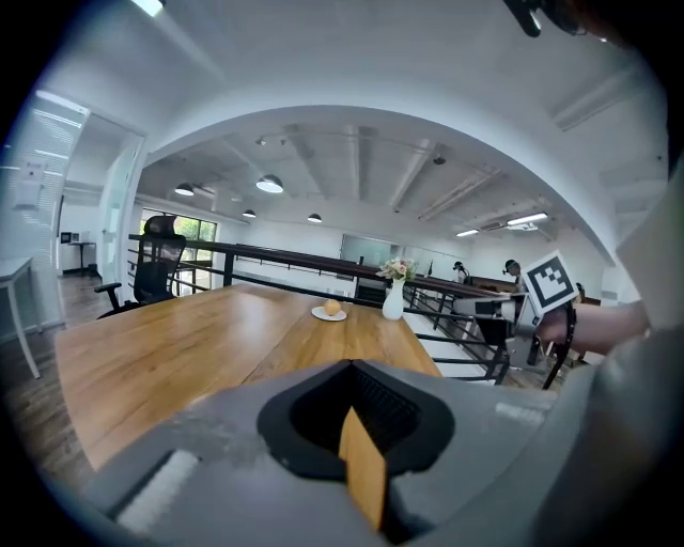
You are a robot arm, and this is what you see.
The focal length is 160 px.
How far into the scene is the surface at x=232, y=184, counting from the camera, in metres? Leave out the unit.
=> 4.737
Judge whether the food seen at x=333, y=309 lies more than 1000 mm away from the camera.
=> no
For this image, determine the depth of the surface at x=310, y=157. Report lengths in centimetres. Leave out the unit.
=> 367.6
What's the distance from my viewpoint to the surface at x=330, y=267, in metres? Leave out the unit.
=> 1.028
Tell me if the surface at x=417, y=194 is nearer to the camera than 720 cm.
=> yes
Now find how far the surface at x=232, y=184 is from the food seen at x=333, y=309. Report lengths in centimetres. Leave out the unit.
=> 672.9
